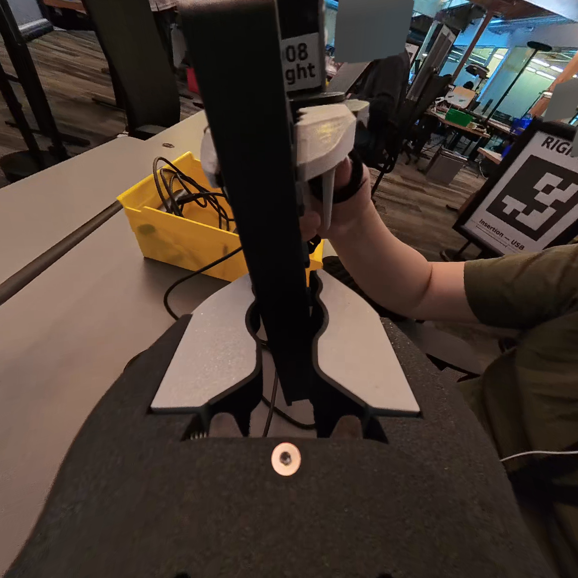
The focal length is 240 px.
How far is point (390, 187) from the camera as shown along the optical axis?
309.8cm

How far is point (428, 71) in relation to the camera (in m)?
1.377

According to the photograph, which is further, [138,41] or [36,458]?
[138,41]

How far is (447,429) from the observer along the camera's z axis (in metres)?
0.059

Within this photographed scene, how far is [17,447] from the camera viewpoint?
208 mm

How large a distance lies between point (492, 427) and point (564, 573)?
0.133 meters

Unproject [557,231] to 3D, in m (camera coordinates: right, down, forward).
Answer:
(0.638, -0.135, 0.576)

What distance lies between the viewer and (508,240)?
0.666m

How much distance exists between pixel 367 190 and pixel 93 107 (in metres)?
3.494

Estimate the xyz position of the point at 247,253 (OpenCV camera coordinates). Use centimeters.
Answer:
(-1.5, -1.3, 8.6)

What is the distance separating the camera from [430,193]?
3330 millimetres

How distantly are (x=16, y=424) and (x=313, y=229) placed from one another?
1.028 ft

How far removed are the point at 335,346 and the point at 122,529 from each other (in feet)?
0.205

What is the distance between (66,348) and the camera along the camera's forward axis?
27.0cm

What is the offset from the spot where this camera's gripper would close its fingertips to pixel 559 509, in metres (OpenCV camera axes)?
(0.283, 0.239, 0.109)

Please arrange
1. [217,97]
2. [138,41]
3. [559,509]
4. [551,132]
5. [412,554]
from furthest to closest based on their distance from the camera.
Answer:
1. [138,41]
2. [551,132]
3. [559,509]
4. [217,97]
5. [412,554]

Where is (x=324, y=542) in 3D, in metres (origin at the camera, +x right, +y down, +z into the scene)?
(0.006, 0.041, 0.039)

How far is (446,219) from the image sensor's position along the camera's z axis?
2.825m

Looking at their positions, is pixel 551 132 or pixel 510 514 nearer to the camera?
pixel 510 514

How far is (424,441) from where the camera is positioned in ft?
0.185

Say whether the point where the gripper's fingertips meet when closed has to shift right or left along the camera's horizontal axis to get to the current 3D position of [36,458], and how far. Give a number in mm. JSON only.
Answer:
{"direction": "left", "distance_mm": 214}

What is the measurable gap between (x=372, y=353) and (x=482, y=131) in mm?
4885

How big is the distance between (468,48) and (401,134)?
580.9cm

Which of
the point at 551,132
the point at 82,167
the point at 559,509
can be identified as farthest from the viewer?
the point at 551,132

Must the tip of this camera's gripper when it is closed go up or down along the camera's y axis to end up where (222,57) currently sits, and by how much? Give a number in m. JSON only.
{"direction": "up", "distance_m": 0.046}

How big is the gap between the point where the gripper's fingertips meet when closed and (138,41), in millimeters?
1494

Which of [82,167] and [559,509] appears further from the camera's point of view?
[82,167]
